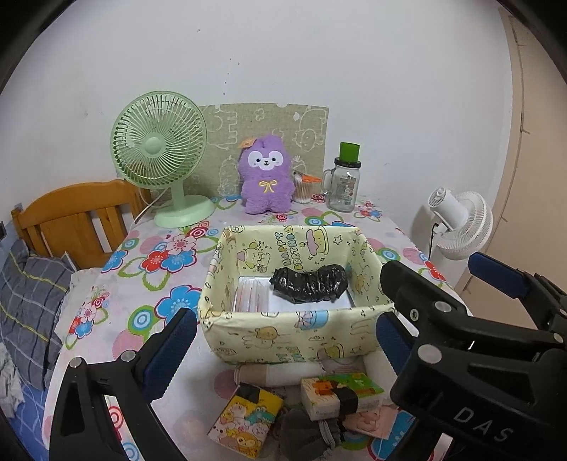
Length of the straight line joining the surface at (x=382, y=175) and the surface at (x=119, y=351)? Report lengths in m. 0.831
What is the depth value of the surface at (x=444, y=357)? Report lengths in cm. 4.3
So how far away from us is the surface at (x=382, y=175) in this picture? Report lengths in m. 0.678
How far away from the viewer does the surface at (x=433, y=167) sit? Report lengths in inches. 26.6
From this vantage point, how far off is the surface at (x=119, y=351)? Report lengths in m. 0.208
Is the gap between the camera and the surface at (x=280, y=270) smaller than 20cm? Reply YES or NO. NO.
